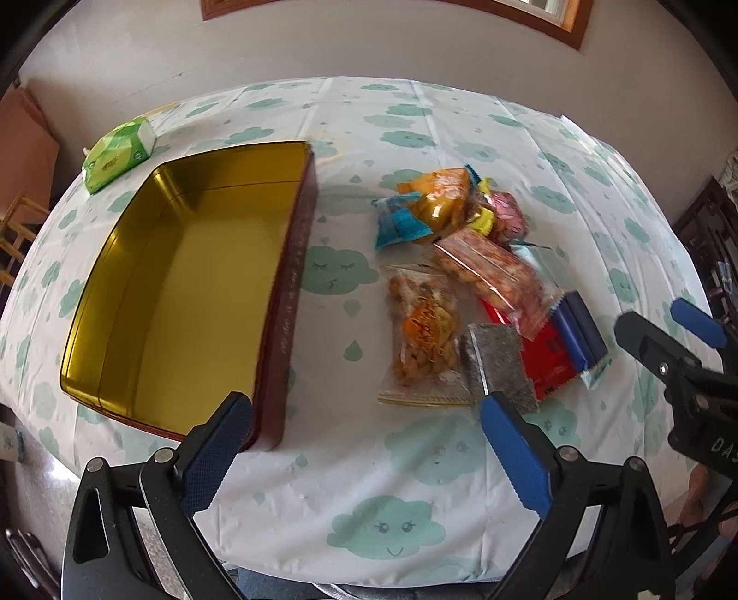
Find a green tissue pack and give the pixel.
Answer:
[120,155]

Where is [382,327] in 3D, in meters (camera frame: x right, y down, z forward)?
(0.010, 0.009, 0.189)

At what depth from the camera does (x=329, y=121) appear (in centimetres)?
31.5

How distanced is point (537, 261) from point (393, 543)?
0.218 metres

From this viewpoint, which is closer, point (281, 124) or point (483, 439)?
point (483, 439)

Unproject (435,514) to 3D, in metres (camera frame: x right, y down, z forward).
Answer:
(0.041, 0.121, 0.136)

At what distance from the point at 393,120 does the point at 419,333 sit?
31.6cm

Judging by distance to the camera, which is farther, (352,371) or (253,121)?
(253,121)

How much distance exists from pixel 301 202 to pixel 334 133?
19.1cm

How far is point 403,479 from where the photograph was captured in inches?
5.76

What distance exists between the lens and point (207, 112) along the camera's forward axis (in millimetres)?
357

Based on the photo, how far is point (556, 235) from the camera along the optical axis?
0.238m

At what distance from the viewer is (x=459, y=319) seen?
0.178 m

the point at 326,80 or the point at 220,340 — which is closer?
the point at 220,340

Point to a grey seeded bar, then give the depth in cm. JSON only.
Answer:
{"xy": [501, 365], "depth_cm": 15.1}

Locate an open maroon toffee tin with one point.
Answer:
(295, 296)

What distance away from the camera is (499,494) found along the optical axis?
139 mm

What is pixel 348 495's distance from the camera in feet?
0.463

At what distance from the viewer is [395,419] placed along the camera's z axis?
0.534 feet

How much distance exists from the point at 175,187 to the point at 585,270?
0.434m
